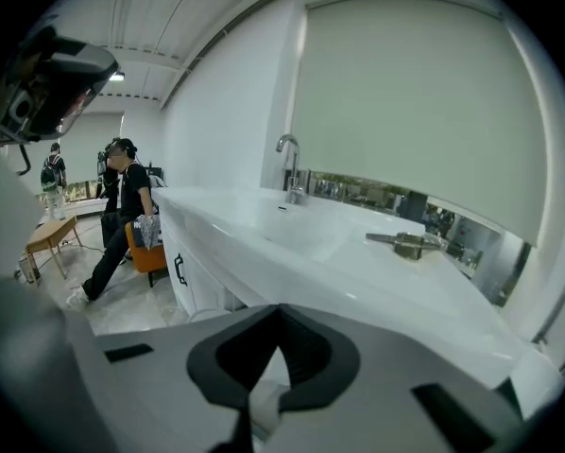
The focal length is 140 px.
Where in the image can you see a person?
(118, 220)

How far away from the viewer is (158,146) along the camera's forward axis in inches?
97.41

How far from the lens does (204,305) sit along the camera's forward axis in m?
0.36

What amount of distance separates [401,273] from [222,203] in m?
0.67

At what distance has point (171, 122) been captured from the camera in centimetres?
178.5

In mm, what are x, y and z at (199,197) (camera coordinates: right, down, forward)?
(-345, -125, 542)

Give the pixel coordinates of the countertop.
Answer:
[288, 234]

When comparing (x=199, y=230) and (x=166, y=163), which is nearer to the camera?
(x=199, y=230)

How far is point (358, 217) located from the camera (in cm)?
47.6

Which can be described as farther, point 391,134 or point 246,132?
point 246,132

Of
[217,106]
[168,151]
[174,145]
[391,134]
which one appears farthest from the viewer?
[168,151]

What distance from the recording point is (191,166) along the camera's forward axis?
51.81 inches

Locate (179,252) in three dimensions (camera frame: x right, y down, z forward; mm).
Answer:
(-361, 90, 427)

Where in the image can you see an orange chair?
[146,257]

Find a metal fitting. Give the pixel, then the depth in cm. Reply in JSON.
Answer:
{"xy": [405, 241], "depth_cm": 22.7}

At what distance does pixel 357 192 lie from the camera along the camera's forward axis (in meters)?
0.79

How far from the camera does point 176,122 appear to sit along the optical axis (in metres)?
1.62

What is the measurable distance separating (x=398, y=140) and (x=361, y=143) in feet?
0.56

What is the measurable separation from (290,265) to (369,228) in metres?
0.43

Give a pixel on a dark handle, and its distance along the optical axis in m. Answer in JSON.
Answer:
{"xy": [179, 269], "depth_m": 0.447}

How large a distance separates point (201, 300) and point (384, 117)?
102.8 centimetres

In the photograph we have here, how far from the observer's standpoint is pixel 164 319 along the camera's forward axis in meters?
0.63
